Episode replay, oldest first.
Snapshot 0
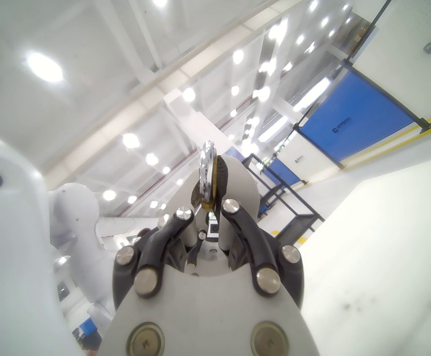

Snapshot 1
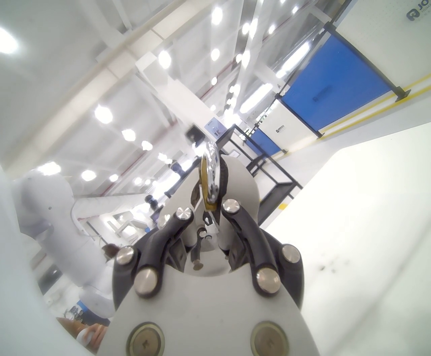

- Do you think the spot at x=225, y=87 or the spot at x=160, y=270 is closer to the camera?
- the spot at x=160, y=270
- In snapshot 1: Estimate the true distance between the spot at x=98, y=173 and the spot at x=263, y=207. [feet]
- 13.2 feet
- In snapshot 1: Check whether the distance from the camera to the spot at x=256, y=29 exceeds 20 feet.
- no
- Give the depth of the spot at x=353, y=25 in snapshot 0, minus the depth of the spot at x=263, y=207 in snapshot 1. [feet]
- 6.5 feet
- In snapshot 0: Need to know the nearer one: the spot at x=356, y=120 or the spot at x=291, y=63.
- the spot at x=356, y=120
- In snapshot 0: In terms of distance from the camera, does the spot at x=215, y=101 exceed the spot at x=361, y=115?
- yes
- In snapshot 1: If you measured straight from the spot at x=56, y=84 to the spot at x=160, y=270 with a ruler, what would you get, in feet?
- 10.1 feet
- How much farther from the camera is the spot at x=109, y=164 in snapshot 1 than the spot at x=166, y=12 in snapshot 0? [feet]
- 6.1 feet
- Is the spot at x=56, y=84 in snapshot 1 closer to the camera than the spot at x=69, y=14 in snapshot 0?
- no
